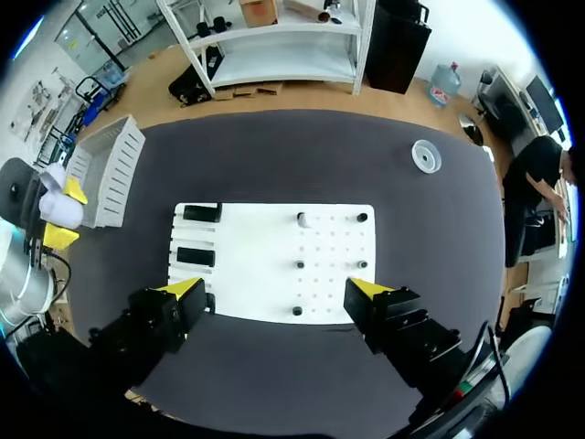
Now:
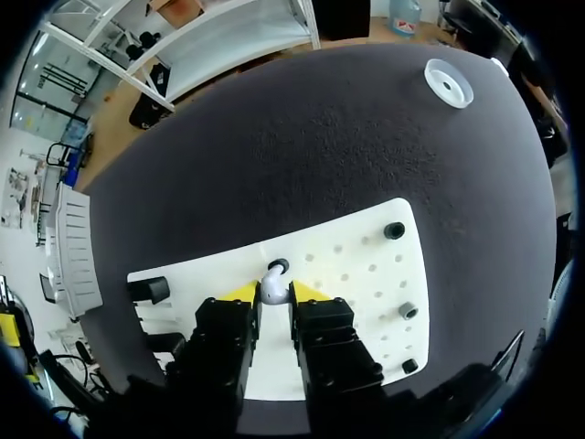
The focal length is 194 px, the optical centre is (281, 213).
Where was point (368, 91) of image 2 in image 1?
[373, 147]
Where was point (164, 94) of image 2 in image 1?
[210, 78]
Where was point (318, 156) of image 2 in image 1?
[335, 172]
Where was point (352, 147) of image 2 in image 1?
[353, 174]
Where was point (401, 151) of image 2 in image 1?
[378, 183]
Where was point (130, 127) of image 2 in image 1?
[166, 93]
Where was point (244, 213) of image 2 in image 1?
[288, 187]
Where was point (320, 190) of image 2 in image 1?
[331, 189]
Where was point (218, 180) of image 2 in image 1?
[278, 166]
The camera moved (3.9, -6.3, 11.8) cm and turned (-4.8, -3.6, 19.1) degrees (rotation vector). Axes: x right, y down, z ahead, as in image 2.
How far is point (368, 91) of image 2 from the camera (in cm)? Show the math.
Match in image 1: (373, 147)
Lens distortion: too large to triangulate
Depth: about 13.4 cm
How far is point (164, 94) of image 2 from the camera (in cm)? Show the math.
Match in image 1: (210, 78)
Lens distortion: too large to triangulate
Depth: about 105.6 cm
